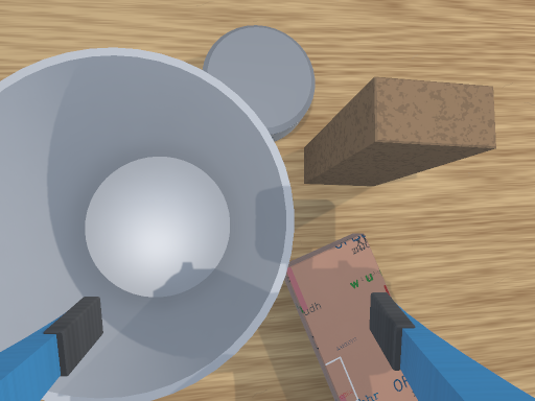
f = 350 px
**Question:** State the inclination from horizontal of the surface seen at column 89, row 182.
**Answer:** 78 degrees.

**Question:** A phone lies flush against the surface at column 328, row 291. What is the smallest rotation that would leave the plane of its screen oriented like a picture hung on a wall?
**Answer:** 90 degrees.

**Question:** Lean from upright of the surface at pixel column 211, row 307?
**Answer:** 11 degrees.

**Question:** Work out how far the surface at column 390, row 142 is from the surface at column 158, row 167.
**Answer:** 17.8 cm.

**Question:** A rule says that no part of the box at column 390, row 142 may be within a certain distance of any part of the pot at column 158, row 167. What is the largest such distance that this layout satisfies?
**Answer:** 3.9 cm.

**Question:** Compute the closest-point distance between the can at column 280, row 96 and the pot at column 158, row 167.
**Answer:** 2.6 cm.

